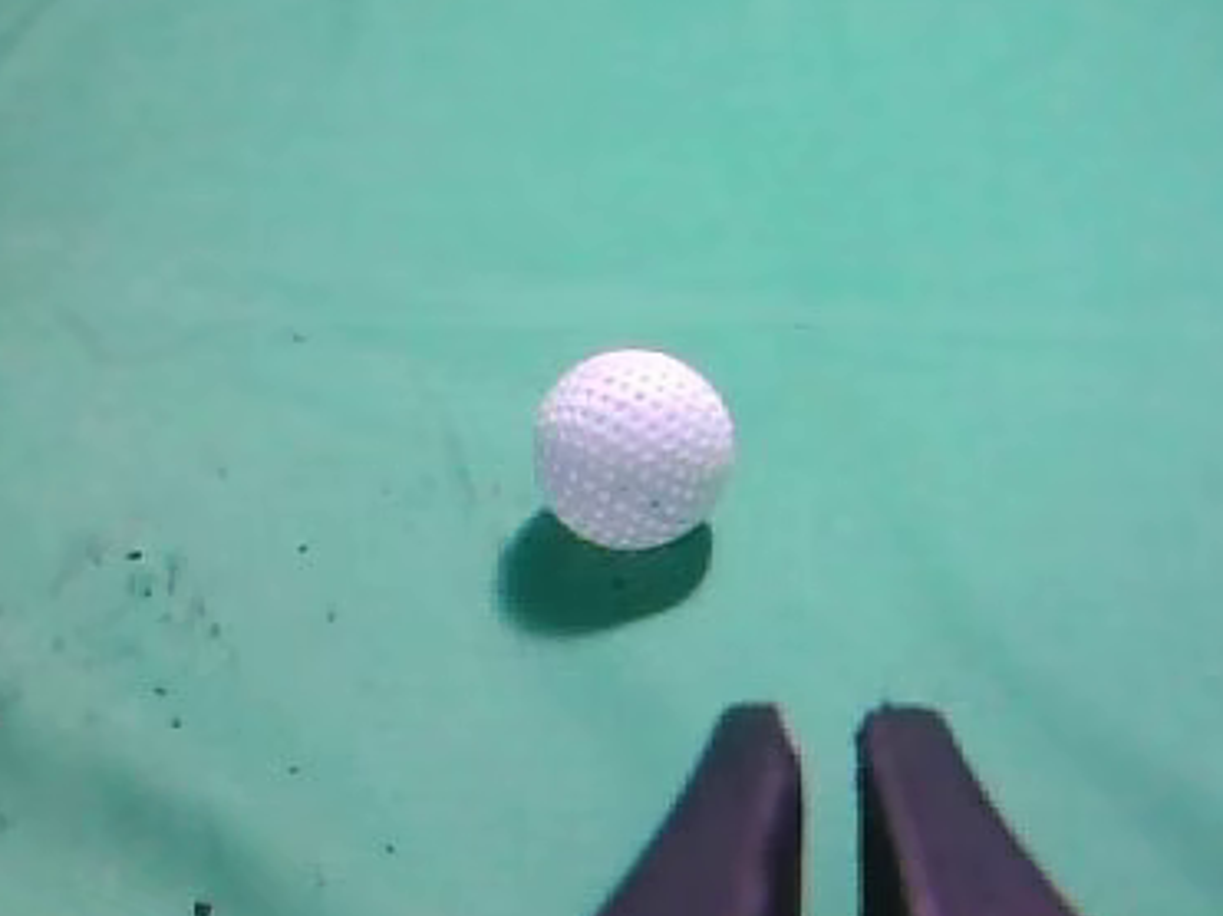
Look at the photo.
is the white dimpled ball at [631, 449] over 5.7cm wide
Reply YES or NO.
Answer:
NO.
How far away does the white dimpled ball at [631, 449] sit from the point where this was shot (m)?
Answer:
About 0.312m.
